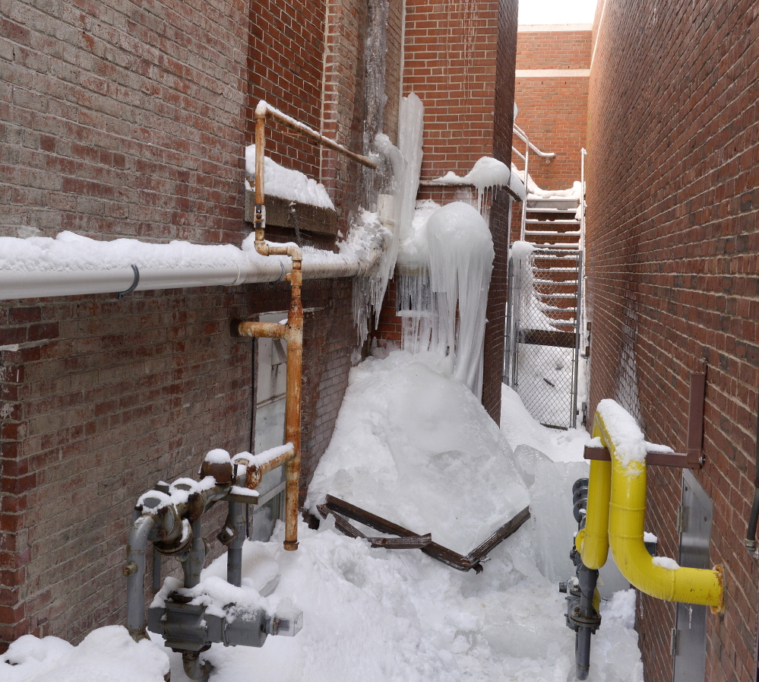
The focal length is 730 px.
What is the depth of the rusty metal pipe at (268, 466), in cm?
381.2
